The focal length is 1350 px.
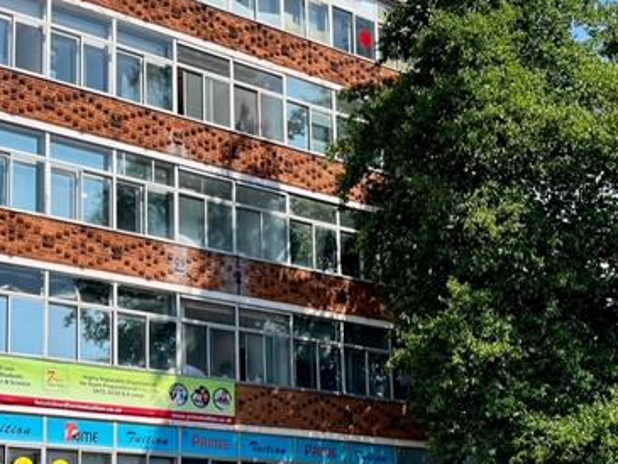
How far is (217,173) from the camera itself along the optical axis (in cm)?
2819

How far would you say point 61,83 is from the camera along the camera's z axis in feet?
85.8

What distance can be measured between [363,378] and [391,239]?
16.9 ft

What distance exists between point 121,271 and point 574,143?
9144mm

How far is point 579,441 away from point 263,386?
346 inches

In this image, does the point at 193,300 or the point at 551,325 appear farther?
the point at 193,300

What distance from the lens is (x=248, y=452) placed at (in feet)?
88.9

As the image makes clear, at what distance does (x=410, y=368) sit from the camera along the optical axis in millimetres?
23069

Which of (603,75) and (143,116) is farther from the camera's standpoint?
(143,116)

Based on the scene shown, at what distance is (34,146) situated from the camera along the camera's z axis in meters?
25.6

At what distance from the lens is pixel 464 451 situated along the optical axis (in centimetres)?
2272

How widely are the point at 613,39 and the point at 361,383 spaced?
9431 millimetres

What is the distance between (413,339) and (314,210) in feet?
25.5

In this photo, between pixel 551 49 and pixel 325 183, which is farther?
pixel 325 183

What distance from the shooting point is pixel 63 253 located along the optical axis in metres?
25.4

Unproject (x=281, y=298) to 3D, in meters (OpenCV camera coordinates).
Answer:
(-0.56, 1.41, 28.57)

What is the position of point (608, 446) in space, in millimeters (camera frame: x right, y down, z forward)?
(4644, 3326, 20568)

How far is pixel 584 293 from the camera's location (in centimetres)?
2320

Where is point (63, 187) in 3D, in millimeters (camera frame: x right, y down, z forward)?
(-4555, -827, 25808)

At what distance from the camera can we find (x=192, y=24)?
28.7m

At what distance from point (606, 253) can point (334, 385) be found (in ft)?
27.5
